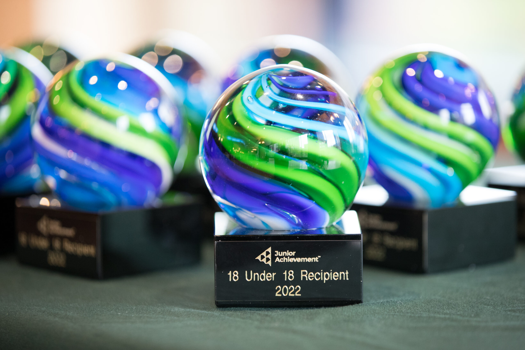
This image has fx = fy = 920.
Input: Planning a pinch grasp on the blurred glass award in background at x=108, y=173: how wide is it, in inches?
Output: The blurred glass award in background at x=108, y=173 is approximately 3.1 inches in width.
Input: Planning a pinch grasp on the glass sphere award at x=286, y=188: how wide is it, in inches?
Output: The glass sphere award at x=286, y=188 is approximately 2.9 inches in width.
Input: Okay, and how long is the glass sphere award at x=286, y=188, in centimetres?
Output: Physically, the glass sphere award at x=286, y=188 is about 11.7 centimetres in length.
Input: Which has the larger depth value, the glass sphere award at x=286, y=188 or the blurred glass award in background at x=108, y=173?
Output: Of the two, the glass sphere award at x=286, y=188 and the blurred glass award in background at x=108, y=173, the farther is the blurred glass award in background.
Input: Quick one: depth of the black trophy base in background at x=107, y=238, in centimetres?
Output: The distance between the lens and the black trophy base in background at x=107, y=238 is 52.3 centimetres.
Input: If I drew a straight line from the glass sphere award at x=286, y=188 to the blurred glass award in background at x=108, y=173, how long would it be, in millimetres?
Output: Going straight from the glass sphere award at x=286, y=188 to the blurred glass award in background at x=108, y=173 covers 126 millimetres.
